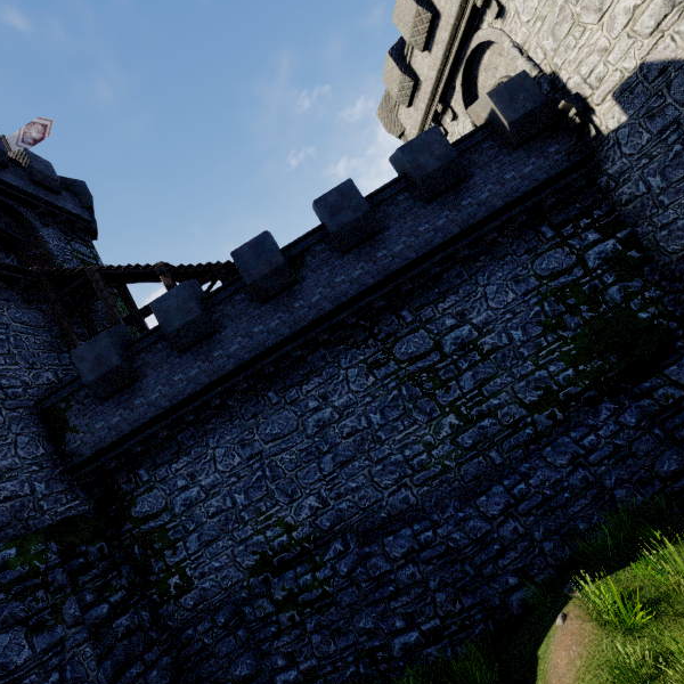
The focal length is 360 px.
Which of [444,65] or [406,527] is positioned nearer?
[406,527]

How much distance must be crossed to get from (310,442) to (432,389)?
415 cm

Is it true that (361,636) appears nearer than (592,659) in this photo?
No

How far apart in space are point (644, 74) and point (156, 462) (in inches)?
679

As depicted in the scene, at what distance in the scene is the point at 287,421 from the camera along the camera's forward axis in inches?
455

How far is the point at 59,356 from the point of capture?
45.8ft

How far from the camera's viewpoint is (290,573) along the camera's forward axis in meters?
10.7

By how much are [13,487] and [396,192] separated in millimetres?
13998

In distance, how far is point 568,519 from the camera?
9.70 metres

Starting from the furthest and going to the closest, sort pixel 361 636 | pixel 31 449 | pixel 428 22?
pixel 428 22
pixel 31 449
pixel 361 636

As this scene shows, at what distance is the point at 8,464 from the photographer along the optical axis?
33.8 feet

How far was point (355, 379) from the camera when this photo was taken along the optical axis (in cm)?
1148

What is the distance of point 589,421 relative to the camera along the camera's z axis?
34.2 feet

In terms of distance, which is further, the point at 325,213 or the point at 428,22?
the point at 428,22

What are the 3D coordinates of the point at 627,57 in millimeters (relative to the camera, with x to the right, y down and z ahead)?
(7041, -6995, 9201)

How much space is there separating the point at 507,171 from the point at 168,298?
11101 mm

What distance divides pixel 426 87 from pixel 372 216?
8.39 m

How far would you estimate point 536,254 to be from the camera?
11.3 m

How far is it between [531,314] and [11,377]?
54.7 feet

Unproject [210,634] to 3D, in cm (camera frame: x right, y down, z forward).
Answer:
(-397, 884, 1077)

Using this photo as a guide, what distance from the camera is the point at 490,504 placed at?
396 inches

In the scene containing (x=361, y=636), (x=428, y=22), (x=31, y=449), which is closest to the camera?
(x=361, y=636)

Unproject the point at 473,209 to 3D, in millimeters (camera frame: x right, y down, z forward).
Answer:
(3998, -4012, 11192)
